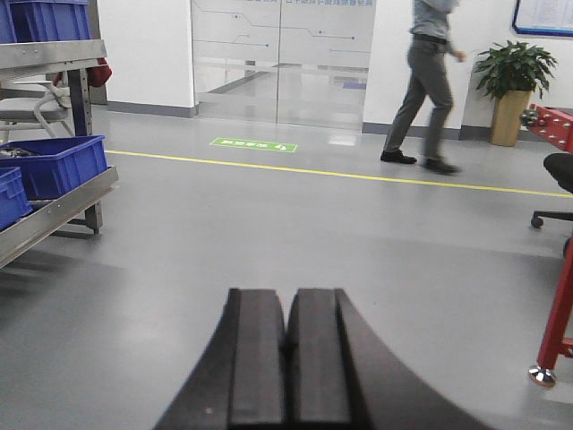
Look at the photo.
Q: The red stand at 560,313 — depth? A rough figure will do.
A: About 132cm from the camera.
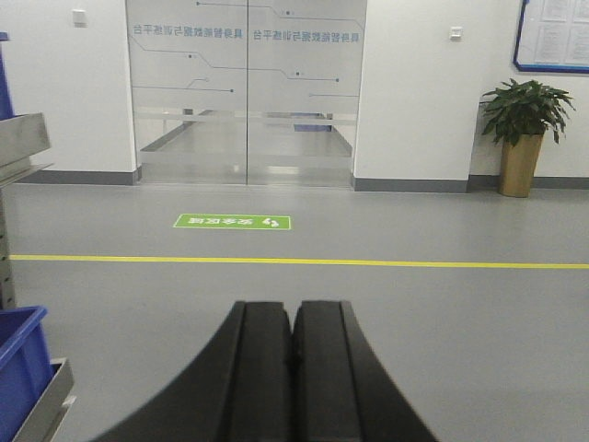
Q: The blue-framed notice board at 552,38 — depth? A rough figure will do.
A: About 376cm from the camera.
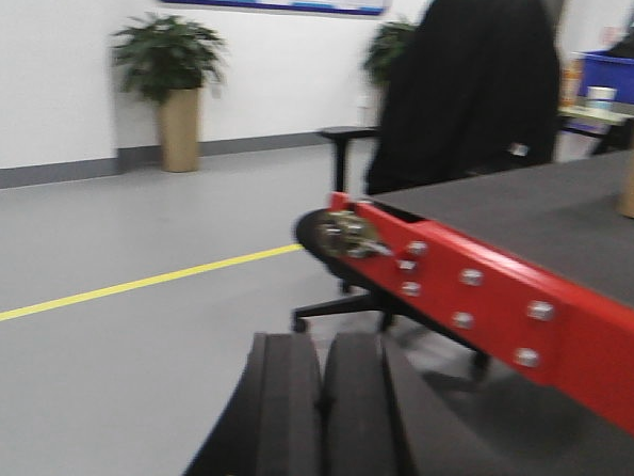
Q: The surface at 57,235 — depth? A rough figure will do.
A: About 246cm from the camera.
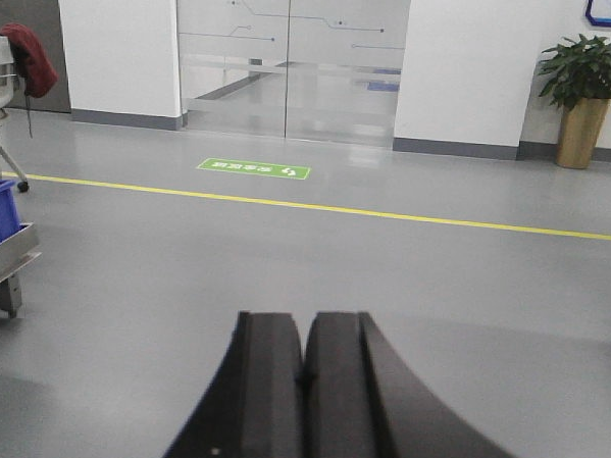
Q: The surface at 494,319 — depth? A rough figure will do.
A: About 186cm from the camera.
